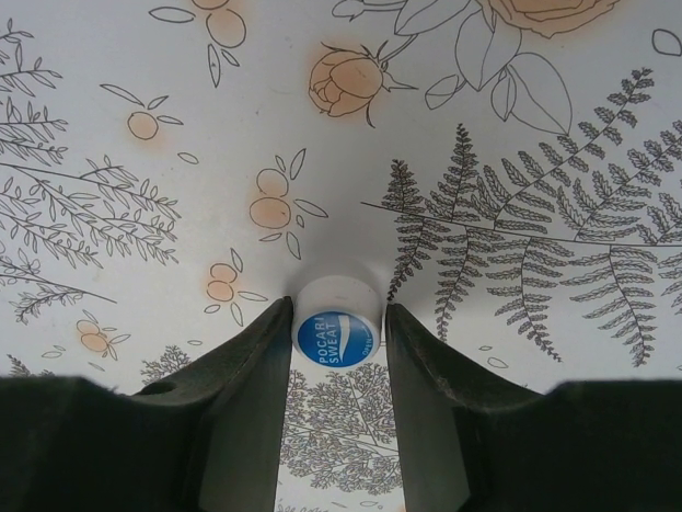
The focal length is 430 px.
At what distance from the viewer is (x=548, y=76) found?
10.7cm

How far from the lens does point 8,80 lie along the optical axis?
11.6 centimetres

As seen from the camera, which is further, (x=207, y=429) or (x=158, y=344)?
(x=158, y=344)

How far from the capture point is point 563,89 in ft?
0.354

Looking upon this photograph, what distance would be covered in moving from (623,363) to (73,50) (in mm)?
201

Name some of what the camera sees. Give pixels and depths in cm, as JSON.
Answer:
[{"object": "blue-topped cap", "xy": [335, 334], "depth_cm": 13.4}]

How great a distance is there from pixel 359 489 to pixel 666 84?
0.664ft

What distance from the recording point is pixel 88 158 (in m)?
0.127

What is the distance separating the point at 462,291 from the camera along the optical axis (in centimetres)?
14.3

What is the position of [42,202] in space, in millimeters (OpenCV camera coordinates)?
(-95, -17, 136)

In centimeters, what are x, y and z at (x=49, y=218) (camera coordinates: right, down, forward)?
(-9.5, -1.2, 13.9)

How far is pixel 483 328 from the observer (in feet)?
0.496

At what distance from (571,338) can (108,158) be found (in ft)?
0.534

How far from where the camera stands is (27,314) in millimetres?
163

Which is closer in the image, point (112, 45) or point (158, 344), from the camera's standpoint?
point (112, 45)

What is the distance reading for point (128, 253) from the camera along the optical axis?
0.145 m

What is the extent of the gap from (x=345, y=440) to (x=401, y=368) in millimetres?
101

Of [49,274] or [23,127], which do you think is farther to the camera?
[49,274]
